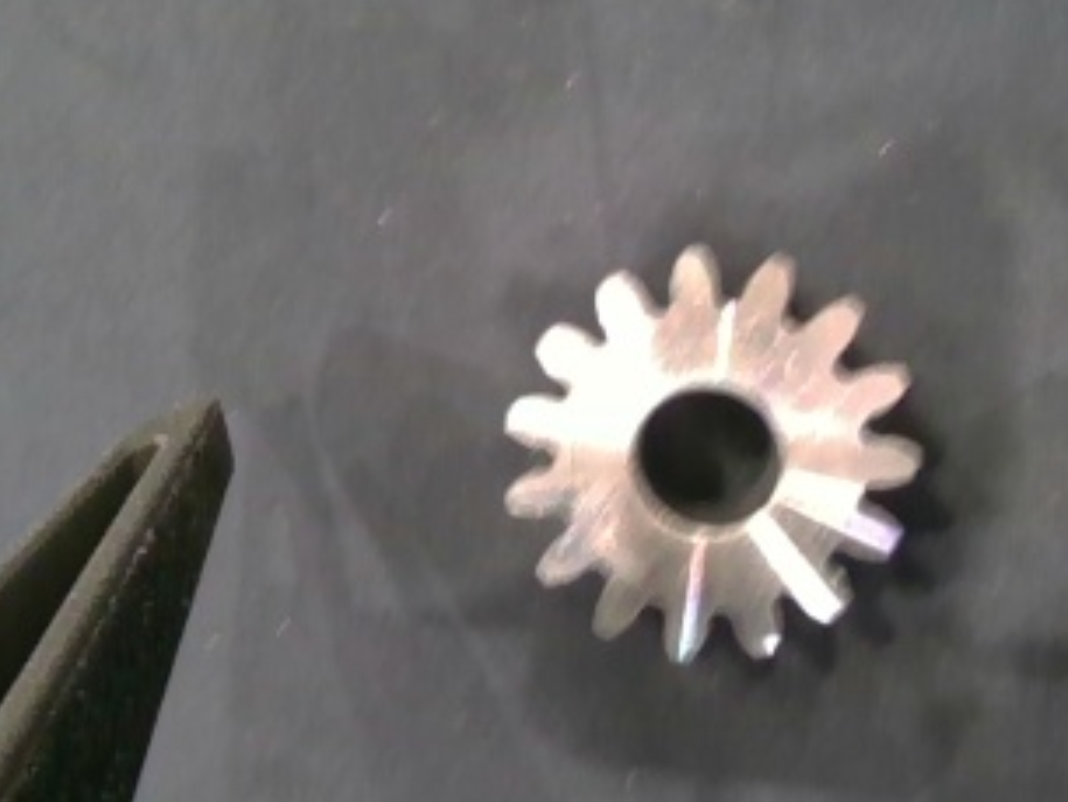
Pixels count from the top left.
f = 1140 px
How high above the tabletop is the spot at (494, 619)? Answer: Its height is 0 mm.
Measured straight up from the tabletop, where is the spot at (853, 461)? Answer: Its height is 25 mm.
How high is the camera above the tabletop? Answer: The camera is at 142 mm.
